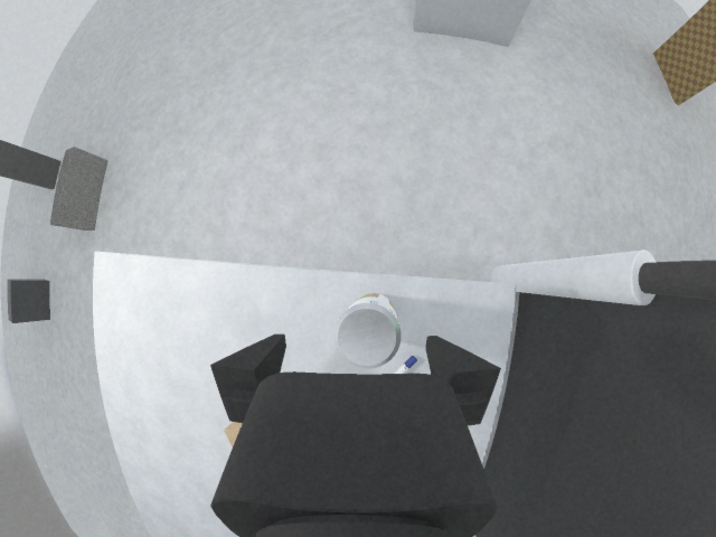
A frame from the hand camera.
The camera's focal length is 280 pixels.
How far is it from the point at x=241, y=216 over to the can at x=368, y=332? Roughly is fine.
~98 centimeters.
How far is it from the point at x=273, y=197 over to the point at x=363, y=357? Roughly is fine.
~94 centimeters.
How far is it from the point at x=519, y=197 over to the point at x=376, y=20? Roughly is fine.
~108 centimeters.
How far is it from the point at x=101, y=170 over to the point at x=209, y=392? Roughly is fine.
~167 centimeters.
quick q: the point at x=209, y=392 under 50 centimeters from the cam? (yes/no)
Yes.
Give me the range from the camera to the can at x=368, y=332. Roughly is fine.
~21 centimeters.
